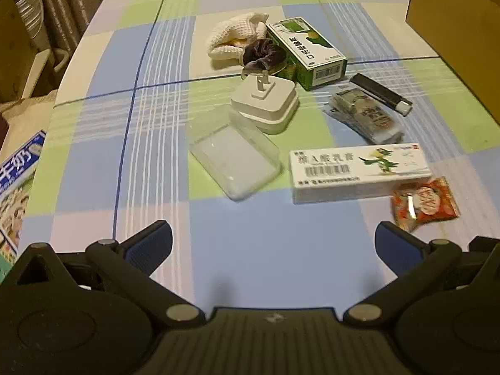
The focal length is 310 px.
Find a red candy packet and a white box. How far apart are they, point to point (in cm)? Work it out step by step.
Red candy packet: pixel (429, 202), depth ≈ 24.6 cm
White box: pixel (353, 171), depth ≈ 25.6 cm
Difference across the image ≈ 7.4 cm
Depth difference = 25.6 − 24.6 = 1.0 cm
Straight-line distance = √(difference across the image² + depth difference²) = √(7.4² + 1.0²) = 7.5 cm
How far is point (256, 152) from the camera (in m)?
0.302
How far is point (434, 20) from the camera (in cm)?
39.7
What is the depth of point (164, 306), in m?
0.062
